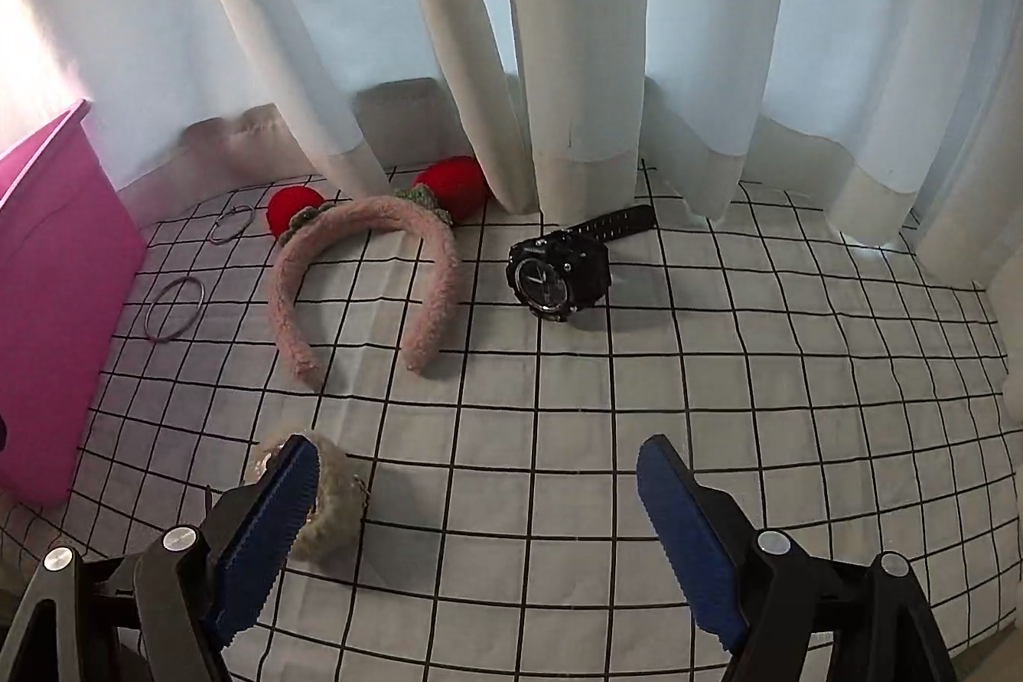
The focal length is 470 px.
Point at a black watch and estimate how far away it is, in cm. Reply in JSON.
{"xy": [558, 275], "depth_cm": 27.7}
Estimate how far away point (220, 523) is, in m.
0.075
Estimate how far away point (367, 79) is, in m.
0.360
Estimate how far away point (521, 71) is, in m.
0.268
